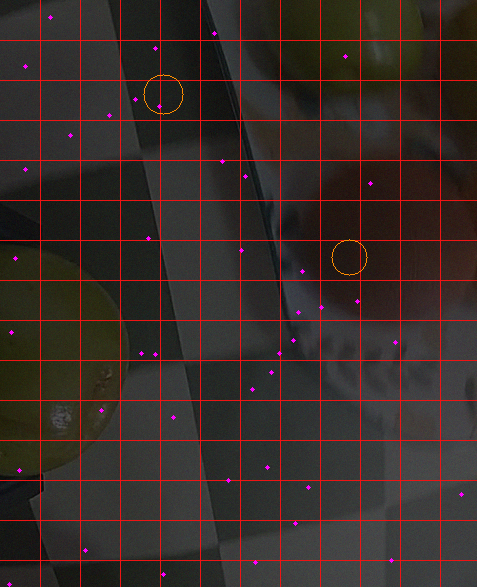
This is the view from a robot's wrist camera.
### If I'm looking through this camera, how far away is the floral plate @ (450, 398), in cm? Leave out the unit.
17.6

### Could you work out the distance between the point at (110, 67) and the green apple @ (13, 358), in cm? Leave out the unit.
14.1

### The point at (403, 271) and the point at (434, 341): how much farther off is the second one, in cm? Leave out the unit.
5.4

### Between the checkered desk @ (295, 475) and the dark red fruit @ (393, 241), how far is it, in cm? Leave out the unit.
10.8

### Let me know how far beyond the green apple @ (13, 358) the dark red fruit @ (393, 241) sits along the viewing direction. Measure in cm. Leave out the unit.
4.9

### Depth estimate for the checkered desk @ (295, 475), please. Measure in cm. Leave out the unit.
18.7

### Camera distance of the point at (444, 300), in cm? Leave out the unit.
13.5

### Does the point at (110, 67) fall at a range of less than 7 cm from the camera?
no

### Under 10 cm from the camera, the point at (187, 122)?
no

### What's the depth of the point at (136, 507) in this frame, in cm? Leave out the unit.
17.9

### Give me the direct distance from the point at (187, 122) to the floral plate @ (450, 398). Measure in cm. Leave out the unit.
15.0

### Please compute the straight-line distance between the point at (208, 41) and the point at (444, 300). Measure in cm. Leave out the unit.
13.5

